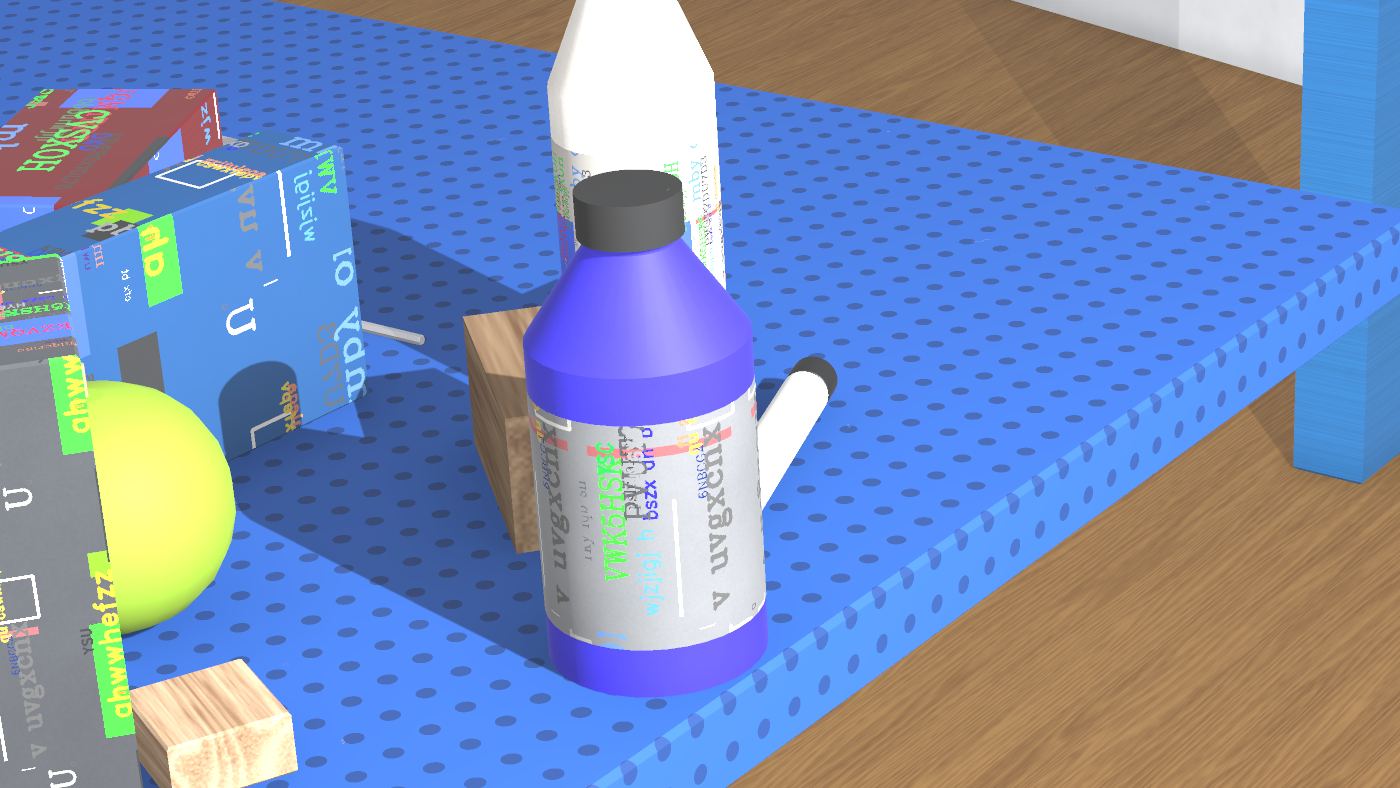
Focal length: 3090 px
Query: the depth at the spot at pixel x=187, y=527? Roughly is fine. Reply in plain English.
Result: Estimated at 89 centimeters.
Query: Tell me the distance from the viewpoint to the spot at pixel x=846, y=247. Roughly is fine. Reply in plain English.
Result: It's roughly 118 centimeters from the lens.
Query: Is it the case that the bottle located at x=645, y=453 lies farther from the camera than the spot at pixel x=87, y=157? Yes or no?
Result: No.
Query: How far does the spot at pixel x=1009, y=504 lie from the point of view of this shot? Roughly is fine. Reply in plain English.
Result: About 97 centimeters.
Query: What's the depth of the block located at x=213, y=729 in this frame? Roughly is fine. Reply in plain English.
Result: Approximately 83 centimeters.
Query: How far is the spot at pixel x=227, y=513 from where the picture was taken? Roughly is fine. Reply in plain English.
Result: Approximately 91 centimeters.
